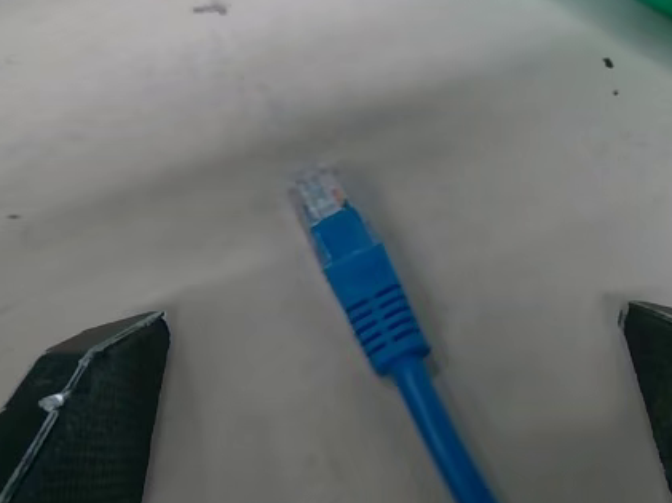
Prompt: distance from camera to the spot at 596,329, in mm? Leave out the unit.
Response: 102

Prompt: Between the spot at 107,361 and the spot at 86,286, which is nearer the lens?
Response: spot at 107,361

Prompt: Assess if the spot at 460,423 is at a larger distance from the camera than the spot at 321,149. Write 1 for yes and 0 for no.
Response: 0

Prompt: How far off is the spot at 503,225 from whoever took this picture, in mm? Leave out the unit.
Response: 114

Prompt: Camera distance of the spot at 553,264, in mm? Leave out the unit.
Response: 109

